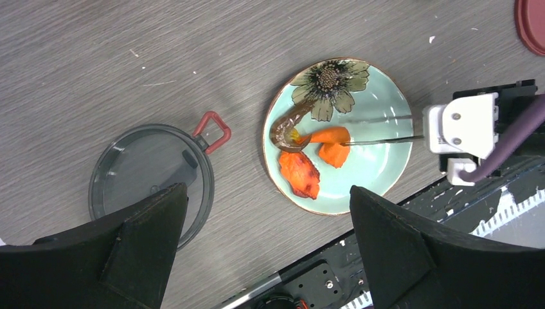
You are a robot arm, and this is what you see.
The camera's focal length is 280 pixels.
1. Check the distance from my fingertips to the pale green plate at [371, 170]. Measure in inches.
Roughly 10.4 inches.
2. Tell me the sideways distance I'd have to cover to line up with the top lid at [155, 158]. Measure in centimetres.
13.7 centimetres to the left.
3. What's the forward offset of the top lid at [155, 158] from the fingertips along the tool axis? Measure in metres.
Roughly 0.129 metres.
